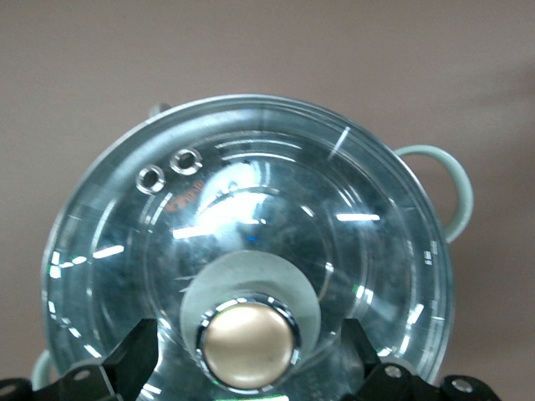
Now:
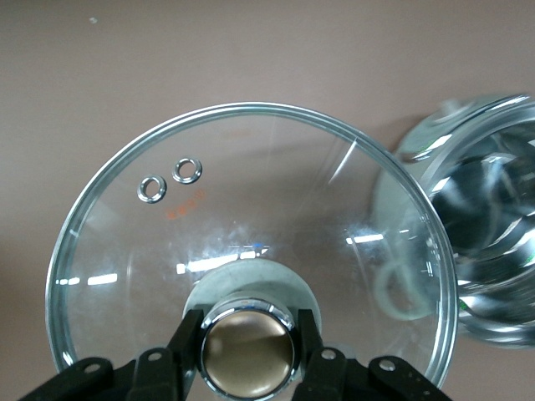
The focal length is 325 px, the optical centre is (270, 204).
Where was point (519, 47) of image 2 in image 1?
[294, 70]
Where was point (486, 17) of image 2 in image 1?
[254, 34]
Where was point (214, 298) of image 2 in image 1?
moved
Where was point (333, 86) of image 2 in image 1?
[70, 100]
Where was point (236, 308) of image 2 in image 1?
moved
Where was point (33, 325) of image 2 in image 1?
out of view
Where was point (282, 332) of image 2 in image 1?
moved
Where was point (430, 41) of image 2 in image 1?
[191, 54]
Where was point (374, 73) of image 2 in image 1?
[122, 87]
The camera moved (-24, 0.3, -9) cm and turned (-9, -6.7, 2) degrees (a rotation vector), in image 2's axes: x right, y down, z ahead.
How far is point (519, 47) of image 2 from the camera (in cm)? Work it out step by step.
Match in image 1: (294, 70)
Lens distortion: small
Without the rotation = (294, 70) rotated by (9, 6.7, -2) degrees = (330, 1)
Disparity in x = 330 − 519 = -189 px
Pixels from centre = 330 − 270 = 60 px
Depth = (focal length × move right − pixels from centre × move ahead) / disparity = (325 × (-24) − 60 × (-9)) / (-189) = (-7800 − (-540)) / (-189) = -7260 / (-189) = 38.4 cm
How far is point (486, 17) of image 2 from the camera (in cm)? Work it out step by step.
Match in image 1: (254, 34)
Lens distortion: small
Without the rotation = (254, 34) rotated by (9, 6.7, -2) degrees = (285, -37)
Disparity in x = 285 − 486 = -201 px
Pixels from centre = 285 − 270 = 15 px
Depth = (focal length × move right − pixels from centre × move ahead) / disparity = (325 × (-24) − 15 × (-9)) / (-201) = (-7800 − (-135)) / (-201) = -7665 / (-201) = 38.1 cm
